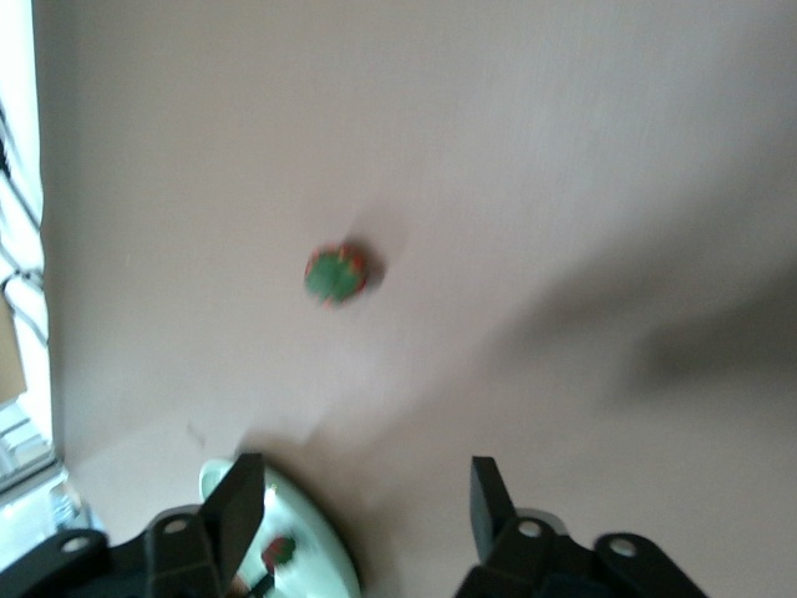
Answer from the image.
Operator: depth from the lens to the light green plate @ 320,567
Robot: I'd say 38.4 centimetres.
